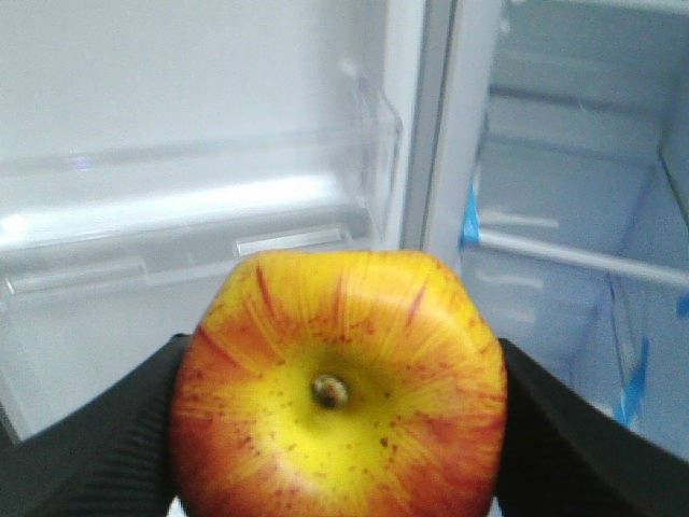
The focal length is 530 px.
Q: is the camera less than 0.041 meters away from the apple located at (x=339, y=357)
A: no
Q: I need the depth offset of the spot at pixel (x=348, y=197) relative to the spot at pixel (x=337, y=257), please.
A: Just about 0.303 meters.
Q: What's the camera's distance to the spot at pixel (x=83, y=380)?
A: Its depth is about 0.466 meters.
Q: What distance is the spot at pixel (x=402, y=434) from the camera at?
A: Maybe 0.084 meters.
